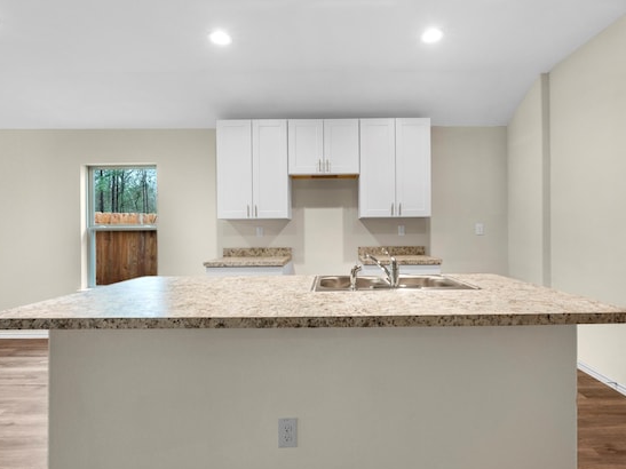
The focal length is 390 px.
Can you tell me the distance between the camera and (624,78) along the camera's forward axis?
2.57m

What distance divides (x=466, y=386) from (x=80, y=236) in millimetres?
4494

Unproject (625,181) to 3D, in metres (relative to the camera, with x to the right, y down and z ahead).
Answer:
(2.14, -0.36, 2.58)

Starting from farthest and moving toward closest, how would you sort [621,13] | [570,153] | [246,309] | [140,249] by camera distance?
[140,249], [570,153], [621,13], [246,309]

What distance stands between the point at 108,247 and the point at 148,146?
1262 mm

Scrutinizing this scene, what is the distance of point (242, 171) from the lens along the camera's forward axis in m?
3.95

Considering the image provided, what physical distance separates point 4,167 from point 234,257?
9.08 ft

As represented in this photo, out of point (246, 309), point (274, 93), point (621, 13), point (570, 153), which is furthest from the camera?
point (274, 93)

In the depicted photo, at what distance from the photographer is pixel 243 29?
297cm

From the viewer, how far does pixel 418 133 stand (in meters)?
3.88

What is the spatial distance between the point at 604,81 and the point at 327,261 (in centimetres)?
292

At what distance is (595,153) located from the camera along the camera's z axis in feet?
9.43

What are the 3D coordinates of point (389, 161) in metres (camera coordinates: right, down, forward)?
(0.77, -0.73, 3.89)

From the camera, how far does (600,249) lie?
2.84m

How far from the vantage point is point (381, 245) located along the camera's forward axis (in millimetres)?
4367

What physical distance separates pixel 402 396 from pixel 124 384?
104cm

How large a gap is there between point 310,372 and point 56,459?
0.99m

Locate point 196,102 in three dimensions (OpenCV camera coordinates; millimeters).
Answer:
(-1174, -1339, 4024)

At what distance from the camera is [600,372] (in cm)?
291

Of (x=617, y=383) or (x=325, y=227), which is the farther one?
(x=325, y=227)

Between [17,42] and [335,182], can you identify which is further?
[335,182]

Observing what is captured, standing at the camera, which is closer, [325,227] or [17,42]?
[17,42]

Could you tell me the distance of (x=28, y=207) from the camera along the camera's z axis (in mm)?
4578
